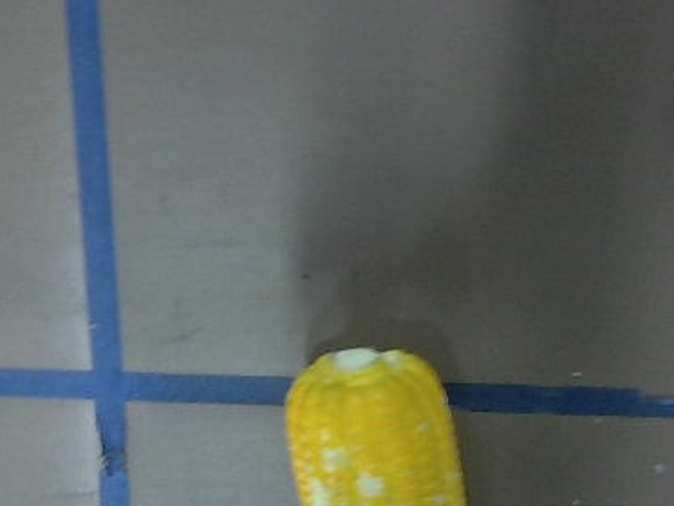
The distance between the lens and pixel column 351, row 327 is 23.6 centimetres.
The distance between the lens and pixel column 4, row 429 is 24.4 centimetres.
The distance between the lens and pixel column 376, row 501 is 22.4 centimetres.
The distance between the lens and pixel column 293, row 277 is 23.4 centimetres.
